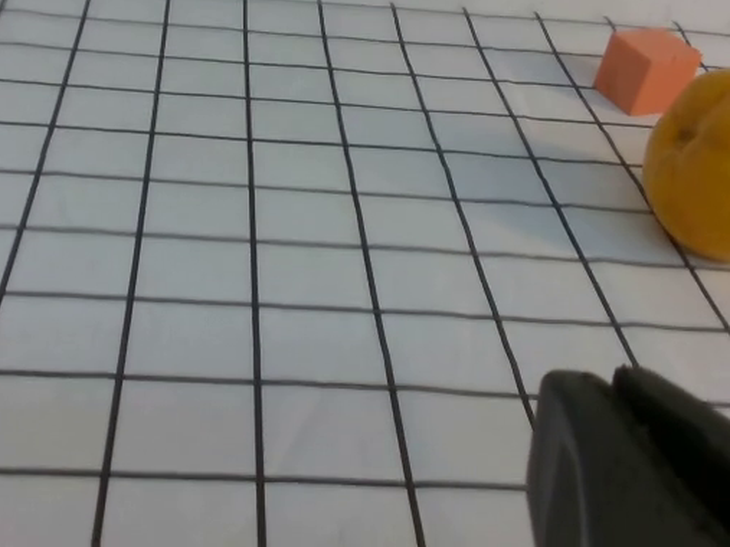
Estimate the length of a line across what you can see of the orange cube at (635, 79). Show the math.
Physical size ≈ 5.1 cm
Edges: (618, 105), (668, 33)
Apparent size = √((668 - 618)² + (105 - 33)²) = 88 px
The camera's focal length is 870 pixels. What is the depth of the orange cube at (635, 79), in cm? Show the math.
Distance = focal length · physical size / apparent size = 870 · 5.1 / 88 = 50.4 cm
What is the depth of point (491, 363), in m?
0.34
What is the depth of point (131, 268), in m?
0.36
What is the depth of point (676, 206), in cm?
38.9
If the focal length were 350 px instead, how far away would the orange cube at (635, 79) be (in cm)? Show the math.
Distance = focal length · physical size / apparent size = 350 · 5.1 / 88 = 20.3 cm
